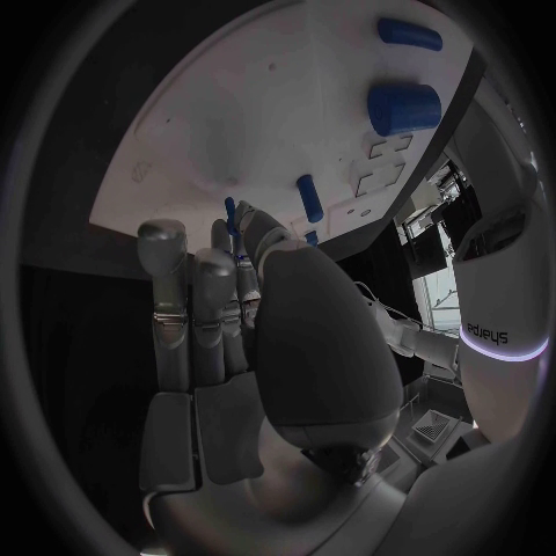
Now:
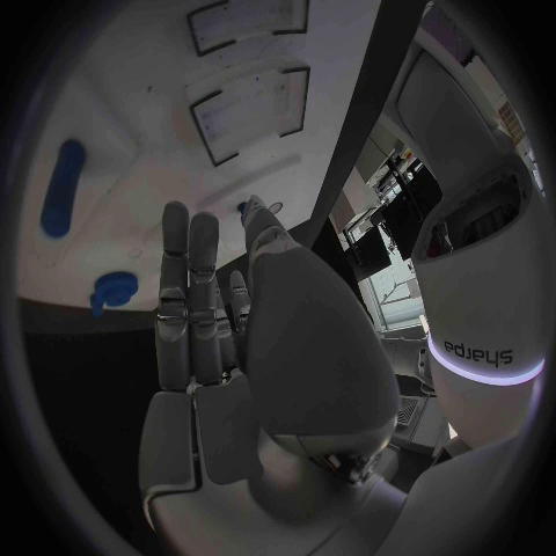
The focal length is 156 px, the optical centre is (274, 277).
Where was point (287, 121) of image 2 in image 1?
[390, 178]
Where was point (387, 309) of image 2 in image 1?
[438, 316]
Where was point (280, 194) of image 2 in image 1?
[372, 204]
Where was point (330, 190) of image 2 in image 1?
[400, 200]
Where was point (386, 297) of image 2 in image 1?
[439, 302]
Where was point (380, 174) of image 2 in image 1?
[442, 173]
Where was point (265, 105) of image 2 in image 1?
[383, 174]
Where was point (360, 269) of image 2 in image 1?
[416, 266]
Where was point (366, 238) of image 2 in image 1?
[425, 235]
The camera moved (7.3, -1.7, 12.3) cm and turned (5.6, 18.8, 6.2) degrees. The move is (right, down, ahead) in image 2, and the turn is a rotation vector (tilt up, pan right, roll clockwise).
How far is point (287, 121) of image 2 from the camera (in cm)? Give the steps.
Same point in image 1: (390, 178)
Lens distortion: too large to triangulate
Depth by eye ~ 8.4 cm
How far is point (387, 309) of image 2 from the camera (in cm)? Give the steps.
Same point in image 1: (438, 316)
Lens distortion: too large to triangulate
Depth by eye ~ 321.0 cm
